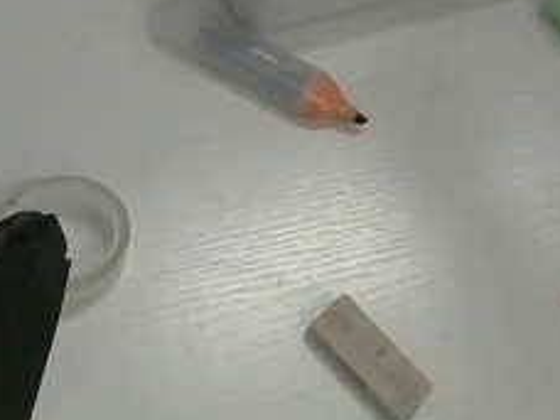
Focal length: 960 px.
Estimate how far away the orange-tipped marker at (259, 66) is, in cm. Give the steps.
True size ~ 10.7 cm
Endpoints: (157, 8), (362, 124)
Size in pixels = sqrt((362 - 157)**2 + (124 - 8)**2) = 236 px
Distance from the camera = focal length * true size / size in pixels = 960 * 10.7 / 236 = 43.5 cm
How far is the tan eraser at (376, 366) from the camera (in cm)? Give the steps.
True size ~ 5.4 cm
Endpoints: (322, 313), (418, 408)
Size in pixels = sqrt((418 - 322)**2 + (408 - 313)**2) = 135 px
Distance from the camera = focal length * true size / size in pixels = 960 * 5.4 / 135 = 38.4 cm
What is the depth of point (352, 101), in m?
0.444
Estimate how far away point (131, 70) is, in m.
0.423
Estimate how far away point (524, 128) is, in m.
0.462
